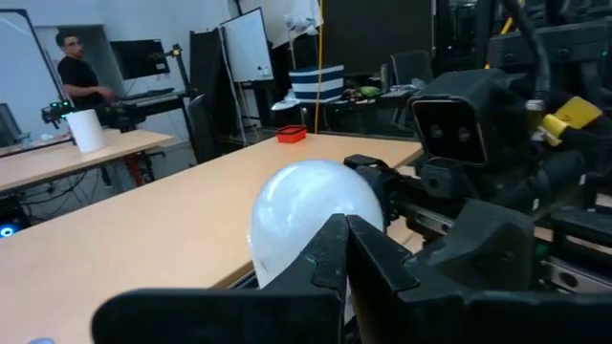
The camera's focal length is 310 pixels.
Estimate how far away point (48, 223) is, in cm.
91.2
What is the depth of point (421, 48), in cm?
289.8
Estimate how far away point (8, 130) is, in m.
2.42
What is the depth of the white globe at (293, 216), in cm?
13.1
